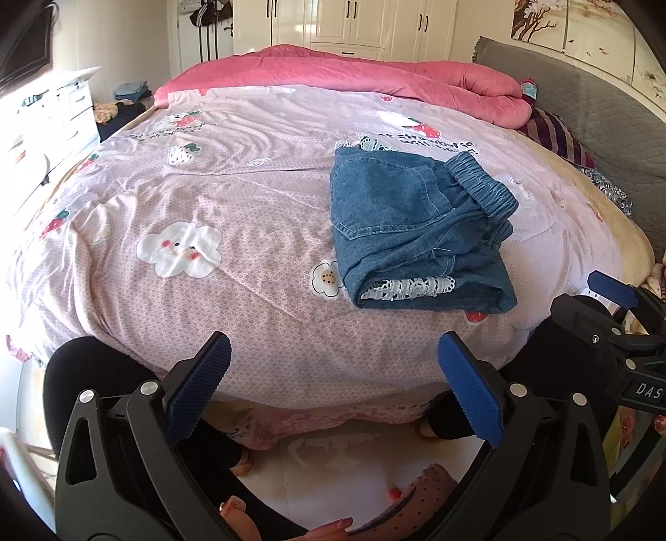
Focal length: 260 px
(1) Estimate depth: the spot at column 334, row 481. Roughly is fine.
Solution: 0.44 metres
(2) Determine the distance from the spot at column 334, row 481 to the spot at column 379, row 227. Roughly is fine.
Solution: 0.58 metres
(3) Report the depth value at the spot at column 547, row 206. Roughly is fine.
Solution: 0.34 metres
(4) Depth comparison between the spot at column 442, row 330 and the spot at column 415, row 455: which is farther?
Solution: the spot at column 415, row 455
(5) nearer the camera? the spot at column 303, row 297 or the spot at column 416, row 255
Solution: the spot at column 416, row 255
(6) How far away does the spot at column 379, row 227 sit from the point where this was shot? Roughly is fine.
Solution: 0.20 metres
(7) What is the direct line distance between the spot at column 415, row 455 and the spot at column 547, row 206? Roughly is fine.
Solution: 0.62 metres
